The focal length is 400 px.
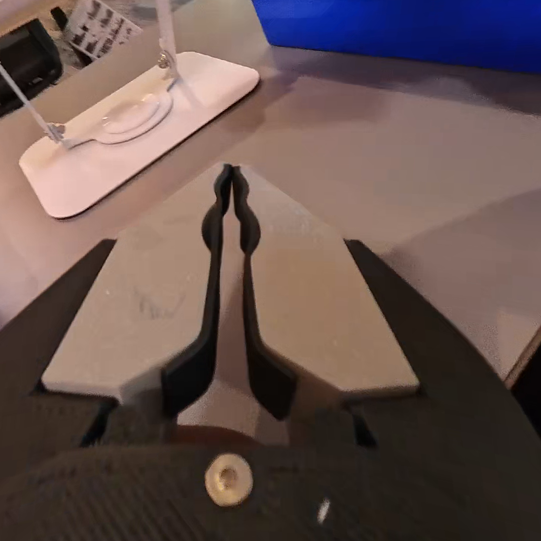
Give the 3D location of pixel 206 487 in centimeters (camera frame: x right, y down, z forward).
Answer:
(-0.8, 2.6, 5.5)

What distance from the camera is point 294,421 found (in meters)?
0.08

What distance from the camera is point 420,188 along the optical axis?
0.23 meters

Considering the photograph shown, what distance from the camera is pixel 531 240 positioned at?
194 millimetres

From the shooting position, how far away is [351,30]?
30.5 cm

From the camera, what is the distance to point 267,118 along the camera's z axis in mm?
307

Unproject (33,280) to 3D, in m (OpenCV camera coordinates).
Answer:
(-0.166, 0.004, 0.268)

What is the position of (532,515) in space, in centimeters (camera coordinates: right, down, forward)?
(3.2, 2.9, 6.0)

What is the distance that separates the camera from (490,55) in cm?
25.8

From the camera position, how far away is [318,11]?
305mm

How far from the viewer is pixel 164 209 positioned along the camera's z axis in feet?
0.34

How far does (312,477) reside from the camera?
0.184 feet
